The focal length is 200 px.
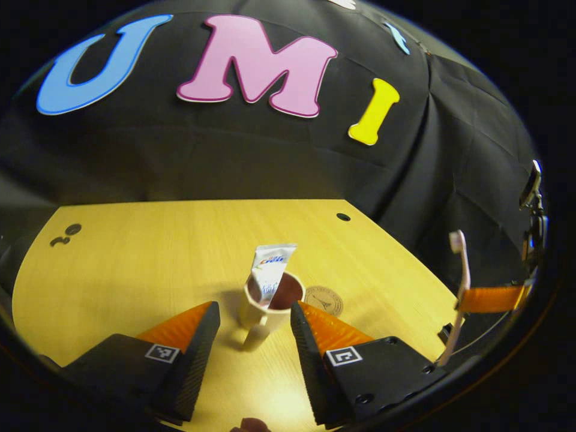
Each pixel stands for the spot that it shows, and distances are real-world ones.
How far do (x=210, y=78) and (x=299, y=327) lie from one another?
469 mm

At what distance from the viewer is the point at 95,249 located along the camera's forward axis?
23.9 centimetres

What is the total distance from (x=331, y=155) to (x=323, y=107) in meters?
0.184

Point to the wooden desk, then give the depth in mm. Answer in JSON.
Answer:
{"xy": [133, 258], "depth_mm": 272}

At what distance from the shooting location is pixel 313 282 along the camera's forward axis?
1.182 ft

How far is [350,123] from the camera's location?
20.38 inches

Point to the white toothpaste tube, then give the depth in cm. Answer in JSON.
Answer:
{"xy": [272, 273], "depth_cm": 20.6}

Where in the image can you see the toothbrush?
(465,265)

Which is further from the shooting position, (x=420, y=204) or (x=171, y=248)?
(x=420, y=204)

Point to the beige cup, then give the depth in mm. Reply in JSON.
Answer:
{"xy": [260, 309], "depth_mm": 186}

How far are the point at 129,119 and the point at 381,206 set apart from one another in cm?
102.1

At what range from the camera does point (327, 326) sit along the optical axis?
103mm

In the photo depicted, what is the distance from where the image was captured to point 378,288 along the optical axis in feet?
1.258

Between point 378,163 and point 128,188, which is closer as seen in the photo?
point 128,188

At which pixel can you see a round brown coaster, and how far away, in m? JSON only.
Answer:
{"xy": [324, 300], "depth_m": 0.322}

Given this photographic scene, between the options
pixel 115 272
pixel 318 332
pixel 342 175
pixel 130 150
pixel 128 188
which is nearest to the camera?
pixel 318 332

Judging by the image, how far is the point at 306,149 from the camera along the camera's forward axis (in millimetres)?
530

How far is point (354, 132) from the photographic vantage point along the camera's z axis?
0.547m

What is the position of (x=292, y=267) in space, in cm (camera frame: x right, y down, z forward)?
(1.2, 12.0, 38.6)

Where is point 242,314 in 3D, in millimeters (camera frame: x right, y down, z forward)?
(-58, 154, 227)

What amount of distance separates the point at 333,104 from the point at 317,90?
0.071 meters

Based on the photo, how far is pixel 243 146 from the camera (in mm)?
445
